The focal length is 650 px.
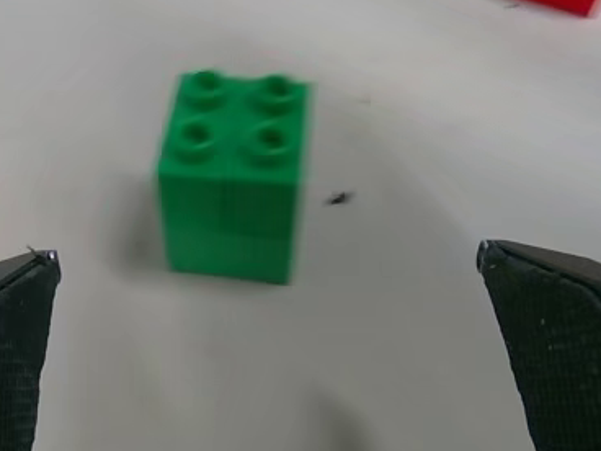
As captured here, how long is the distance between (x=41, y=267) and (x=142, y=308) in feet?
0.185

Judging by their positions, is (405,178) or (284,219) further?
(405,178)

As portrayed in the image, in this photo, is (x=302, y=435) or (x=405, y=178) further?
(x=405, y=178)

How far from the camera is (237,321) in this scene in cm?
14.7

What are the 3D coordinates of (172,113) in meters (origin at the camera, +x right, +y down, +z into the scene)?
(-0.028, -0.024, 0.138)

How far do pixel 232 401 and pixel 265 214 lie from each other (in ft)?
0.130

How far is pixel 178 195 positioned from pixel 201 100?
0.074ft

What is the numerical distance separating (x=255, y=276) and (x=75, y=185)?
57 millimetres

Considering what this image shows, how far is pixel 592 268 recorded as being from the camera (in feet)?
0.286

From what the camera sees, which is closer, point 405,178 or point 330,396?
point 330,396

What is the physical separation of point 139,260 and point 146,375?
1.23 inches

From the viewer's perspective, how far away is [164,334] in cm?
14.2

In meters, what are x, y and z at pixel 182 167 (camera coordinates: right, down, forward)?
(-0.024, -0.012, 0.128)

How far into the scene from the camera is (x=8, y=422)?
7.2cm

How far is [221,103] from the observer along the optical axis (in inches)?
5.56

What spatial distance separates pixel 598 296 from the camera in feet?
0.256

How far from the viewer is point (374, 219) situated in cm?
16.8

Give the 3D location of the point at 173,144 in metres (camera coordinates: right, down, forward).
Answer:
(-0.026, -0.017, 0.132)

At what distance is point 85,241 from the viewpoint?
0.515ft

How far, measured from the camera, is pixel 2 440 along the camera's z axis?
0.070 meters
